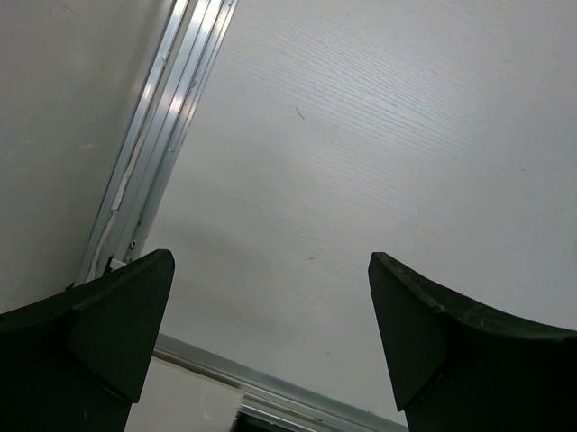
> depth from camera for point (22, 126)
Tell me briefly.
The camera sees point (22, 126) at a depth of 21.9 centimeters.
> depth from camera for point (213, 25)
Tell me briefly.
The camera sees point (213, 25) at a depth of 31.2 centimeters.
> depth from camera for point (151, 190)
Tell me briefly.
The camera sees point (151, 190) at a depth of 33.8 centimeters.
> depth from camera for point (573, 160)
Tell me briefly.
The camera sees point (573, 160) at a depth of 33.3 centimeters.
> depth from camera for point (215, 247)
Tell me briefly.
The camera sees point (215, 247) at a depth of 34.5 centimeters.
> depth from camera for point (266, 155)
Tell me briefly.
The camera sees point (266, 155) at a depth of 32.9 centimeters.
